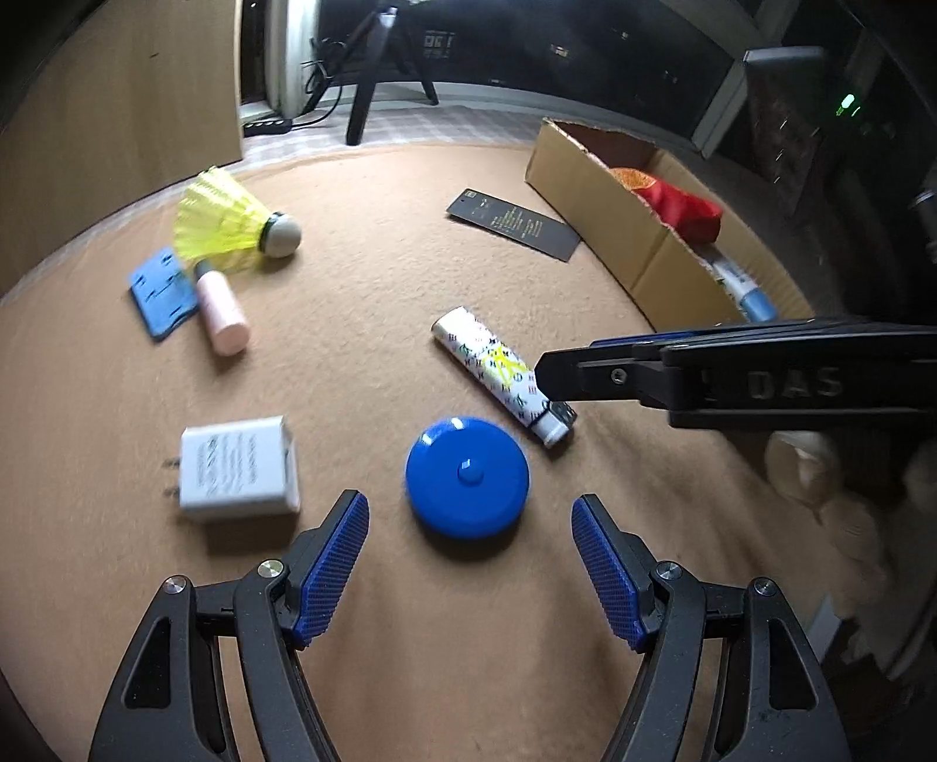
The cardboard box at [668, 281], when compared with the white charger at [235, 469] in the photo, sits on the right.
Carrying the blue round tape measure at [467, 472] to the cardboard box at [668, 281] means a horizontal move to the right in the frame.
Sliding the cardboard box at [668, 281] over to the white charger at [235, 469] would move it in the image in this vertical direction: down.
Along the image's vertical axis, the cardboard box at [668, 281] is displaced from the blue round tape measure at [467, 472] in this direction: up.
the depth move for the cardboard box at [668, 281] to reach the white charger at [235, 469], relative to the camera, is closer
